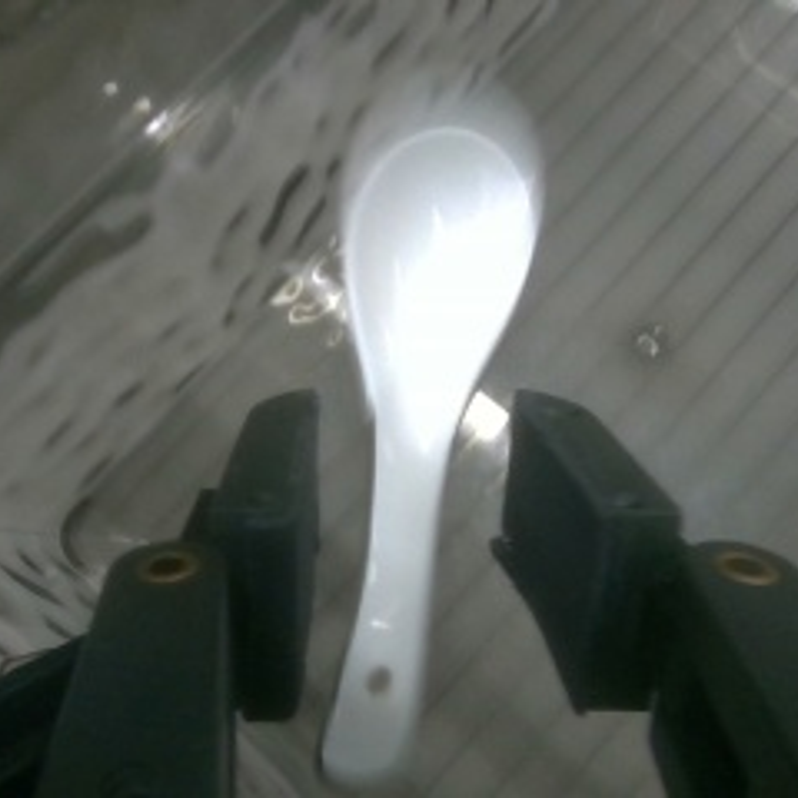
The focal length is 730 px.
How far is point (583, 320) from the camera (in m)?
0.171
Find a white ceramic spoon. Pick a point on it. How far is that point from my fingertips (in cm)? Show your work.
Where the fingertips would meet: at (405, 441), depth ~ 11.2 cm
White ceramic spoon: at (440, 201), depth ~ 17.5 cm
Ahead = object depth - fingertip depth = 17.5 - 11.2 = 6.3 cm
Right of the fingertips ~ 1.4 cm
Down from the fingertips ~ -5.5 cm
Total distance = sqrt(ahead**2 + right**2 + down**2) = sqrt(6.3**2 + 1.4**2 + (-5.5)**2) = 8.5 cm
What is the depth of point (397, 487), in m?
0.165
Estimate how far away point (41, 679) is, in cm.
6.5
